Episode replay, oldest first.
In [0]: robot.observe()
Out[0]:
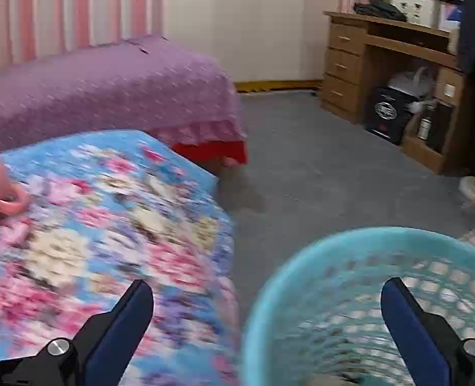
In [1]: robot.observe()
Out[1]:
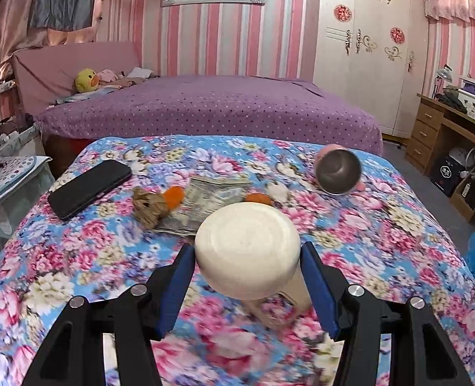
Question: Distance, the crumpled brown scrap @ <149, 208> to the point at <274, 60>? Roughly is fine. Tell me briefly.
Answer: Looks like 288 cm.

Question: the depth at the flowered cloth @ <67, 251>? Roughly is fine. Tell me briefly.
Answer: About 21 cm from the camera.

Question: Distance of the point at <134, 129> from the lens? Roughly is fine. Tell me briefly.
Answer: Maybe 99 cm.

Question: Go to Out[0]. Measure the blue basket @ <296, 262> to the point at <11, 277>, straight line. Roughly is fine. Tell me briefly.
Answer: ~23 cm

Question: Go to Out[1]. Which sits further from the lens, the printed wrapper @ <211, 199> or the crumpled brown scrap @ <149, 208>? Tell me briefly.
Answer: The printed wrapper.

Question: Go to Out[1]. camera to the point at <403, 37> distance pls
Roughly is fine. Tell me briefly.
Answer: Somewhere near 158 cm.

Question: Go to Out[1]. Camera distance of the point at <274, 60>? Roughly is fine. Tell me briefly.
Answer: 248 cm or so.

